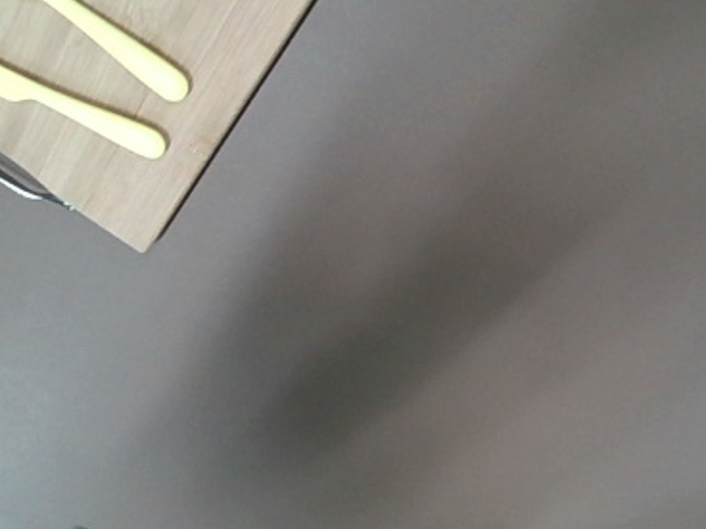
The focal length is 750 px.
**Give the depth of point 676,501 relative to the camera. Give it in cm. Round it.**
62 cm.

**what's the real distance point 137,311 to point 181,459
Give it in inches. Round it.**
7 in.

